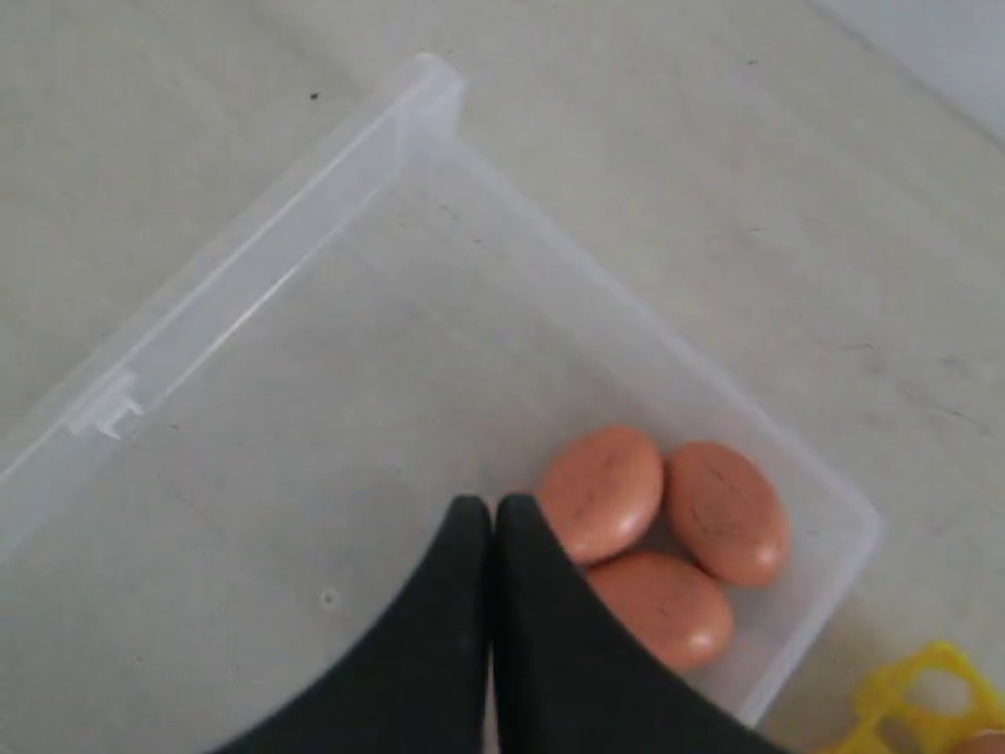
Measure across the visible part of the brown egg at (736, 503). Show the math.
Physical size: about 4.0 cm
Edge pixels: (686, 548), (765, 478)
Size in the image = sqrt((765 - 686)^2 + (548 - 478)^2) = 106 px
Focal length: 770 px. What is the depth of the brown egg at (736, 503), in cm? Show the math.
Depth = focal length * physical size / size in the image = 770 * 4.0 / 106 = 29.1 cm
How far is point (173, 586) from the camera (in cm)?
29.9
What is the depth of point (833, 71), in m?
0.397
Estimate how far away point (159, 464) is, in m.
0.309
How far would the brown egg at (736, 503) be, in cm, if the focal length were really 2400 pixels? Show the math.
Depth = focal length * physical size / size in the image = 2400 * 4.0 / 106 = 90.6 cm
